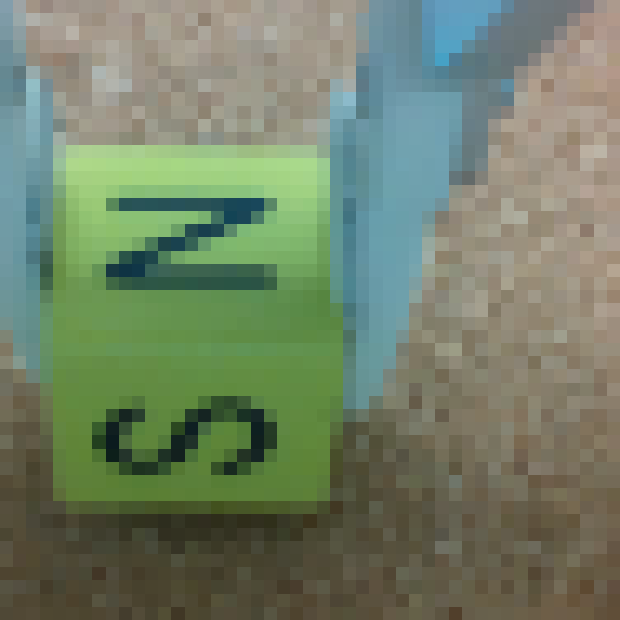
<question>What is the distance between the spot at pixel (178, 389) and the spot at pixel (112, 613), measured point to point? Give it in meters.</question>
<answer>0.030 m</answer>
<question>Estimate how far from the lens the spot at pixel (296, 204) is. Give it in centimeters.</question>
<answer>18.1 cm</answer>
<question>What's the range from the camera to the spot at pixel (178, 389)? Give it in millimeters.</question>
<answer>170 mm</answer>
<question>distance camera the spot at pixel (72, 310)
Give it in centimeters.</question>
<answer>16.9 cm</answer>
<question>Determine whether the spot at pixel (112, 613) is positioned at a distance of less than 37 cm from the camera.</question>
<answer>yes</answer>
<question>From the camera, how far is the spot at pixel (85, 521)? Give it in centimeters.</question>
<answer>18.1 cm</answer>
